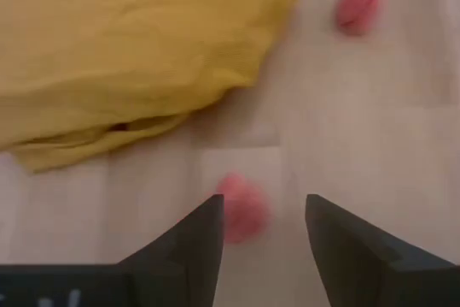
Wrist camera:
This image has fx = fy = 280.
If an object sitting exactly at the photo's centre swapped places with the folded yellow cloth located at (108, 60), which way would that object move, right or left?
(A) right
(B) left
B
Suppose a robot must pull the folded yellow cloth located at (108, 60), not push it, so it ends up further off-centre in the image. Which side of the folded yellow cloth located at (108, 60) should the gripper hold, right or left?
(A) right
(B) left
B
